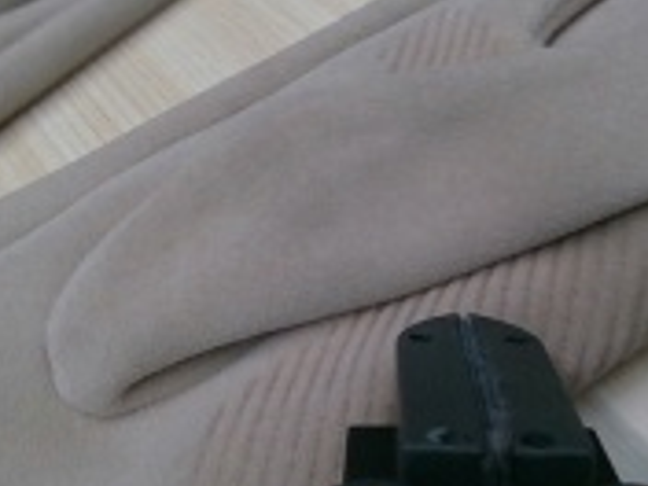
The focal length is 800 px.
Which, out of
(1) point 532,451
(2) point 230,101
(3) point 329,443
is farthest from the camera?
(2) point 230,101

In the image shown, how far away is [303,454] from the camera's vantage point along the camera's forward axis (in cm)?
9.6

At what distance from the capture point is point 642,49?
117 mm

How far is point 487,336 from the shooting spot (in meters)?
0.09

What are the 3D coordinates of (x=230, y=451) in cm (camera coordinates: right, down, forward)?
(-1.2, 2.6, 10.0)

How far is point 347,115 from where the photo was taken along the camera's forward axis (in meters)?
0.12

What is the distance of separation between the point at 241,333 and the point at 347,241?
0.02 m

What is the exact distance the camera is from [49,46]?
0.18 metres

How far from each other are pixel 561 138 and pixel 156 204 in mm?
62

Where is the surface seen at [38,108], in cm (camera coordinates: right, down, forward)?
(-5.9, -2.7, 17.4)

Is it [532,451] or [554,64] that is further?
[554,64]

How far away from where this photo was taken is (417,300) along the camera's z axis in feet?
0.37

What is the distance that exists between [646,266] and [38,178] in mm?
115

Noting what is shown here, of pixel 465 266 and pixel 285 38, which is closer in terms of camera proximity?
pixel 465 266

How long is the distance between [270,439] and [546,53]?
71mm

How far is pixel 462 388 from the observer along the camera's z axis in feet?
0.27

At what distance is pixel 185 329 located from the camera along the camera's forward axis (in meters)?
0.11

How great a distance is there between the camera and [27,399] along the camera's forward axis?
0.12 m

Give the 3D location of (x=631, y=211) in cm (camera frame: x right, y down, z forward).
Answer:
(4.3, -0.4, 11.0)

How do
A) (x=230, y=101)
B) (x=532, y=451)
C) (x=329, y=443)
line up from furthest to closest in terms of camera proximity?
(x=230, y=101) → (x=329, y=443) → (x=532, y=451)

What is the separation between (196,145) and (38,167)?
0.04 m

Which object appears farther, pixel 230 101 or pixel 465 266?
pixel 230 101
